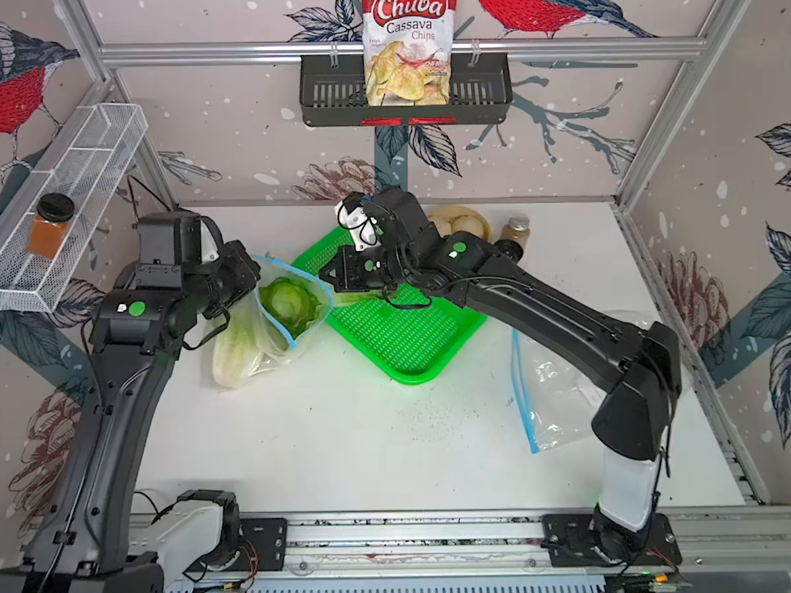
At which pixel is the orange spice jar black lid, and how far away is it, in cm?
(50, 223), 66.5 cm
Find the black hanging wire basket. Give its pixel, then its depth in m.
(332, 87), 0.966 m
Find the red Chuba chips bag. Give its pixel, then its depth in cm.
(409, 14), 86.2 cm
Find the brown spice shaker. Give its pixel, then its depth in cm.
(518, 229), 104.4 cm
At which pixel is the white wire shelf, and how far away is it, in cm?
(83, 163), 87.2 cm
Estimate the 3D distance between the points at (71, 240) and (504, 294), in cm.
61.4
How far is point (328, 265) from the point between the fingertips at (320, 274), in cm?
3.2
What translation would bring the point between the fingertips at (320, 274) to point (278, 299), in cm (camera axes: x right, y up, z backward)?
-7.8, -4.7, -6.1
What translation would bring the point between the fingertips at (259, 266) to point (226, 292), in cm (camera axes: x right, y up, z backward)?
-1.4, -2.7, 12.1
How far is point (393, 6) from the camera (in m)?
0.87
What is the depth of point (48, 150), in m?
0.82
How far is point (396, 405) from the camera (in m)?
0.89
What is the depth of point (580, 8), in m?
0.93
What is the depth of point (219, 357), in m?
0.88
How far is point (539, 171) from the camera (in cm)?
124.1
